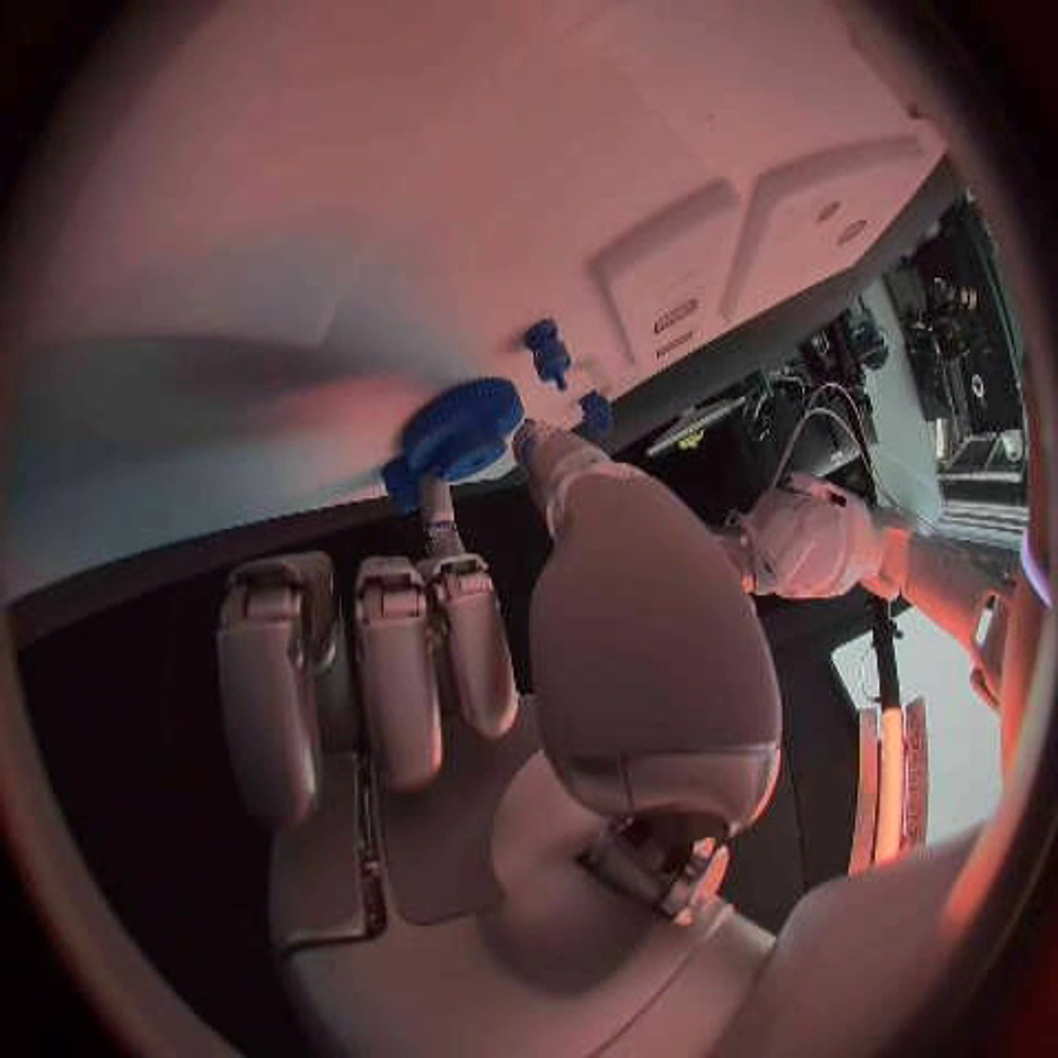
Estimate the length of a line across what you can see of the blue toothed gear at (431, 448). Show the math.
Actual size: about 7.4 cm
Opposite edges: (384, 475), (518, 400)
Size in pixels = sqrt((518 - 384)^2 + (475 - 400)^2) = 154 px
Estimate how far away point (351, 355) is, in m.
0.069
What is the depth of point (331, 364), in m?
0.068
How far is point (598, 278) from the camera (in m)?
0.087
